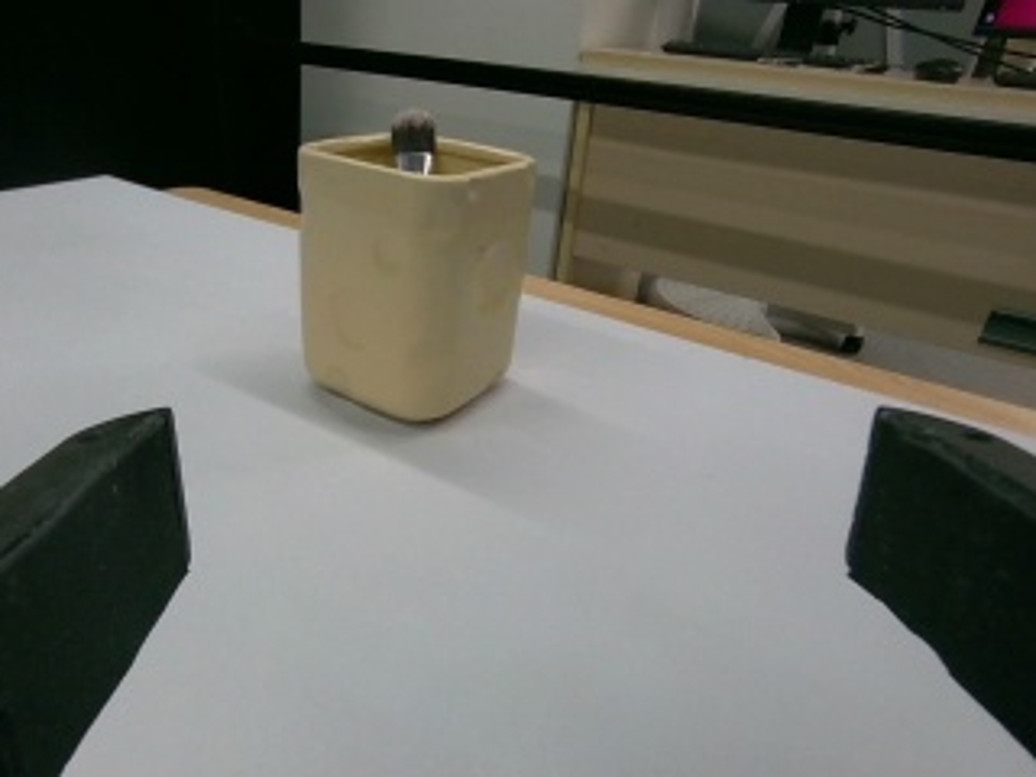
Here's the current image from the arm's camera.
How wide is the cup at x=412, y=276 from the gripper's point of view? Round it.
about 0.10 metres
